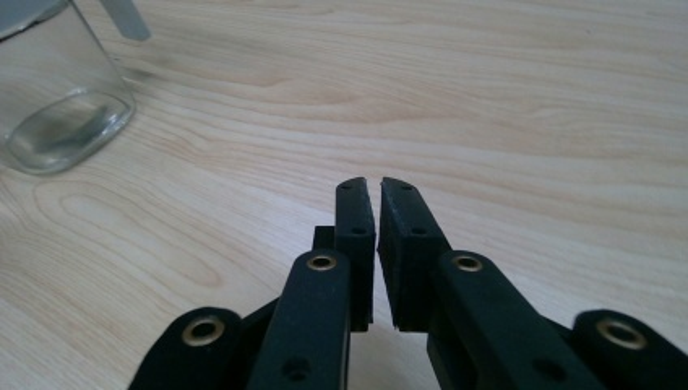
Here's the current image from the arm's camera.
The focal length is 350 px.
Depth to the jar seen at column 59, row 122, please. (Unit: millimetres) approx. 205 mm
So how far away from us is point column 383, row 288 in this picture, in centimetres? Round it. approx. 13 cm
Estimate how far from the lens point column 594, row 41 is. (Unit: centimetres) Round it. approx. 24 cm
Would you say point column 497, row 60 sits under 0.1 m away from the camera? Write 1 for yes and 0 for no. 0
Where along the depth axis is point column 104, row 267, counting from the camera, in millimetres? approx. 157 mm
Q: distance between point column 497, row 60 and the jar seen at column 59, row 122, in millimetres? approx. 273 mm
